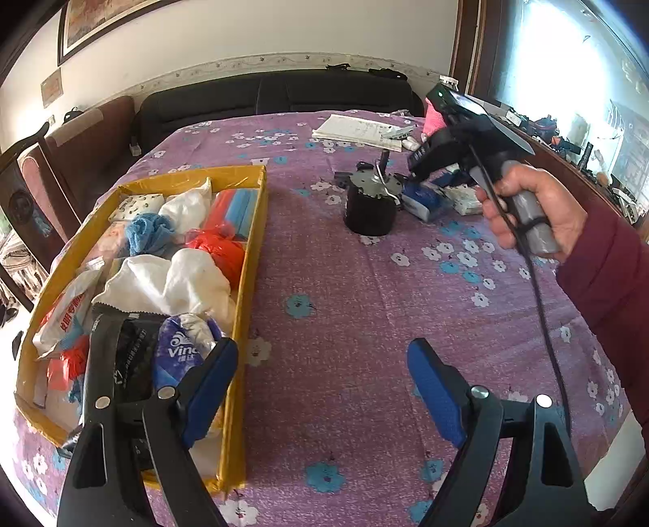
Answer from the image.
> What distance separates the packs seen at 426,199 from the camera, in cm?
Maybe 28.5cm.
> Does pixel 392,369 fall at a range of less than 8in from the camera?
Yes.
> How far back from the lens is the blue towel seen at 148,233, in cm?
Around 19.2cm.
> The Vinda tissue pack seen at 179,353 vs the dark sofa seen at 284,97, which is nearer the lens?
Going with the Vinda tissue pack.
